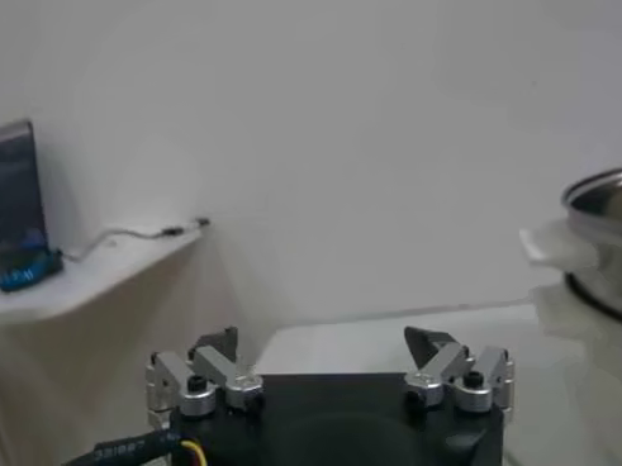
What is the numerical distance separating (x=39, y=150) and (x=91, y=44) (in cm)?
24.1

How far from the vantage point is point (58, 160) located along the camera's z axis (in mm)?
805

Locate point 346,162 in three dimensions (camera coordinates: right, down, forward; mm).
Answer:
(56, -112, 670)

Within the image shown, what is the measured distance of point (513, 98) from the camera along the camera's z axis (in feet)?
1.932

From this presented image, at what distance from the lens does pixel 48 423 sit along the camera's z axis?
39.80 inches

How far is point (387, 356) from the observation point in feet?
1.936

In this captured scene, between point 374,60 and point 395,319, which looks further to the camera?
point 395,319

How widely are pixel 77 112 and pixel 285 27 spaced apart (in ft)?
1.407

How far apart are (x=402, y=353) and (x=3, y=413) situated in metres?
1.078

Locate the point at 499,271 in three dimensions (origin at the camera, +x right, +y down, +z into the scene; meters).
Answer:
(0.295, 0.061, 0.656)

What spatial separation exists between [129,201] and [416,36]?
0.578m

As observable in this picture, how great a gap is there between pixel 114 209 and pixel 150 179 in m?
0.107

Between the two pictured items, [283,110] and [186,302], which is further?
[186,302]

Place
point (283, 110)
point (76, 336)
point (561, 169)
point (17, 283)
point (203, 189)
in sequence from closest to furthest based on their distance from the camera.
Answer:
point (17, 283) < point (561, 169) < point (283, 110) < point (203, 189) < point (76, 336)

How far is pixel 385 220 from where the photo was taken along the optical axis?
68.0 cm

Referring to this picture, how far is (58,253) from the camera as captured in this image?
685mm

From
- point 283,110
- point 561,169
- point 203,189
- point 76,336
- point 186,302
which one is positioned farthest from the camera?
point 76,336

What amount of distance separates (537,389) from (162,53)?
0.733 meters

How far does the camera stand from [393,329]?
2.182 feet

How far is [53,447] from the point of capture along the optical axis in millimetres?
1033

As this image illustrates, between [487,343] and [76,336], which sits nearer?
[487,343]

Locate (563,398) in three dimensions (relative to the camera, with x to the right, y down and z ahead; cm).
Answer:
(26.6, 17.5, 44.1)

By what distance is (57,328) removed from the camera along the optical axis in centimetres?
91.9
